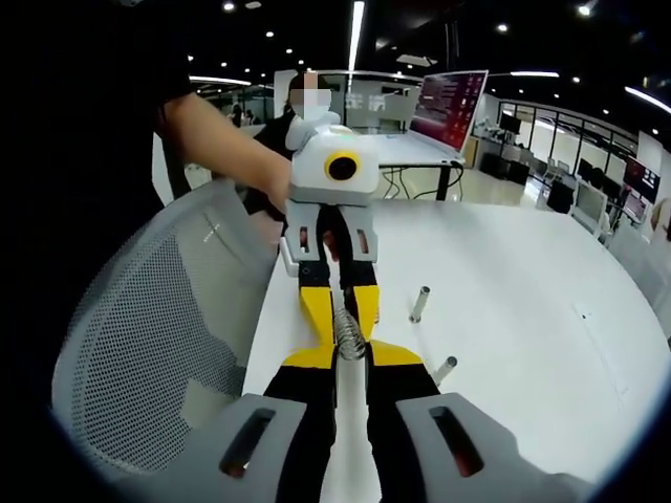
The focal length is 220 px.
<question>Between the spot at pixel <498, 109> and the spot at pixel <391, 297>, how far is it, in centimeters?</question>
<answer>650.3 cm</answer>
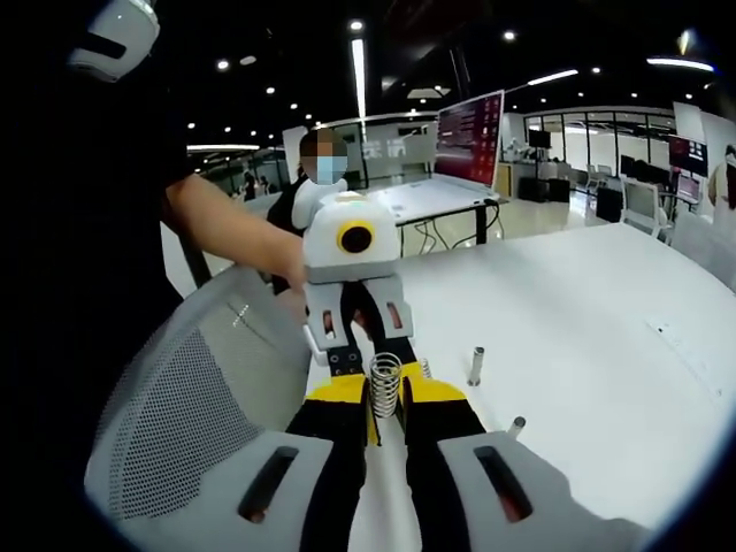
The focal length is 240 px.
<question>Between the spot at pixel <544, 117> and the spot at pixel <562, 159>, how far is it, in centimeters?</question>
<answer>114.7 cm</answer>
